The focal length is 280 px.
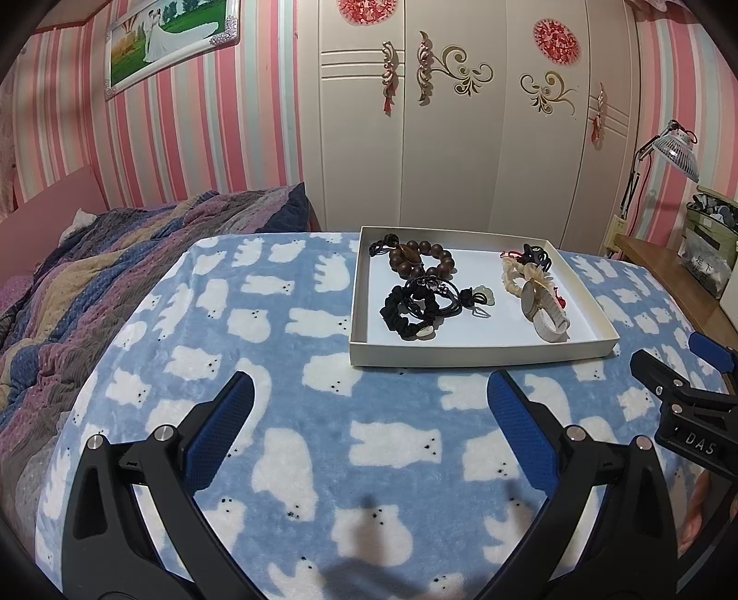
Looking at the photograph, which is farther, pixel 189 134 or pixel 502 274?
pixel 189 134

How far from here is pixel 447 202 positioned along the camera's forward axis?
43.79 inches

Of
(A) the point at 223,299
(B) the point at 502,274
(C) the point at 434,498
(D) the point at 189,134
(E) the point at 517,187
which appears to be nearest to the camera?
(C) the point at 434,498

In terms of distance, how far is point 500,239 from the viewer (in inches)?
17.11

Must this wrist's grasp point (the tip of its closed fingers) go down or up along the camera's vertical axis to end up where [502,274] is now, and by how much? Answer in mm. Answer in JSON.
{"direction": "up", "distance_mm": 64}

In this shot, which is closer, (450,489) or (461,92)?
(450,489)

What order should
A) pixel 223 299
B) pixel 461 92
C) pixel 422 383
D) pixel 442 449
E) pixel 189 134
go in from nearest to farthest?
1. pixel 442 449
2. pixel 422 383
3. pixel 223 299
4. pixel 461 92
5. pixel 189 134

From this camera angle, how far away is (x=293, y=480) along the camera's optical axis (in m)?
0.182

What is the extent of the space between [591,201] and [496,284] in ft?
3.777

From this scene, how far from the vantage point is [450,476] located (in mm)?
185

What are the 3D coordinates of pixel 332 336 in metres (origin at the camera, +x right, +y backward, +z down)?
(-0.039, -0.305, 0.045)

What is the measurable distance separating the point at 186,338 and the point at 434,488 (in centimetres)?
30.7

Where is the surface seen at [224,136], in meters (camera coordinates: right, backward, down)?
(-0.941, -1.470, -1.029)

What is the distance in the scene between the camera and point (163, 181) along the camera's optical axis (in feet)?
5.331

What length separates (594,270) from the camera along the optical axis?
42.0cm

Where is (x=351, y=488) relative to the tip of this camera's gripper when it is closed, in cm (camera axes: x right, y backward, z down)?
(-1.3, -5.0, 11.2)

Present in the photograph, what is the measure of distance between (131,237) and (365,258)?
1.310 metres

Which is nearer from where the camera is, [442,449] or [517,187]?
[442,449]

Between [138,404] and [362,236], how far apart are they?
37.3 cm

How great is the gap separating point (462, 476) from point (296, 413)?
151mm

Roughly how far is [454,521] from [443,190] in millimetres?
1128

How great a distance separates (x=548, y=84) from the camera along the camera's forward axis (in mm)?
733

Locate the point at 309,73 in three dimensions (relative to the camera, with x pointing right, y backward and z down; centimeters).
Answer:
(-22.5, -81.6, -83.4)

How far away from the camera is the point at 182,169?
5.196ft

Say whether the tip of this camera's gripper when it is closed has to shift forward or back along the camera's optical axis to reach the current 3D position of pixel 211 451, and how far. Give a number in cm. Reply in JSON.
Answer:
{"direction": "back", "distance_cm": 6.2}

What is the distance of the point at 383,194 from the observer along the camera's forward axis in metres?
1.113

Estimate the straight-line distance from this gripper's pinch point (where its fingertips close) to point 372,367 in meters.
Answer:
0.148
